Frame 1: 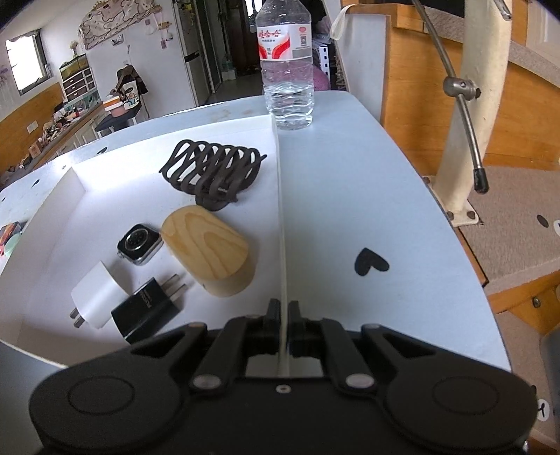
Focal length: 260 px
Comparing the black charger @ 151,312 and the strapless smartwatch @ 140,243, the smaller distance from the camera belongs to the black charger.
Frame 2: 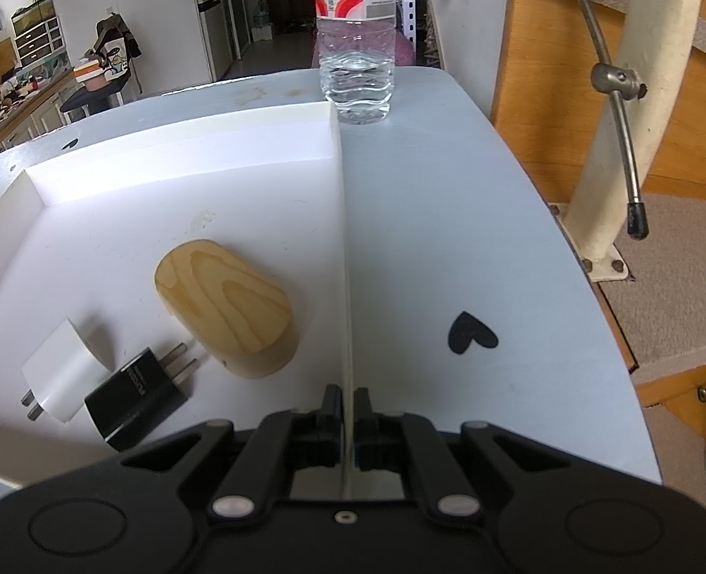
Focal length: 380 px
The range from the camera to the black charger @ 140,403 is 0.145m.
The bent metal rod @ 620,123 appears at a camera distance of 0.189m.
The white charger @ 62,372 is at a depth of 0.150m.
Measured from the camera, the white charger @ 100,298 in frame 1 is 0.158m away.
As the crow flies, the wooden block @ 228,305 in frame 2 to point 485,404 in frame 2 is 0.129m.
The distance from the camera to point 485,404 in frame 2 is 0.166m.
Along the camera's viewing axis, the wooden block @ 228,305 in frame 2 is 0.175m out.
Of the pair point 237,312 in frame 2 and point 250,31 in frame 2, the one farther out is point 250,31 in frame 2.
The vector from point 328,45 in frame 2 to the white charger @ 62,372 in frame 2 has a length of 0.314m.
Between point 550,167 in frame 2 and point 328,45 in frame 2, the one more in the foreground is point 328,45 in frame 2.
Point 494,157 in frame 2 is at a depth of 0.299m.
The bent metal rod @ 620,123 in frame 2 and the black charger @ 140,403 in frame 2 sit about 0.313m from each other.
